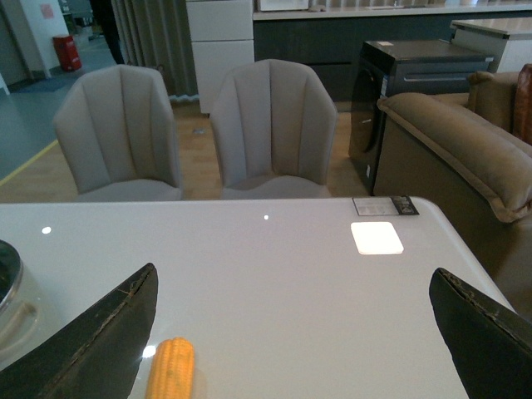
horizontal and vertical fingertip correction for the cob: left: 12 centimetres, down: 29 centimetres
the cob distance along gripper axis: 16 centimetres
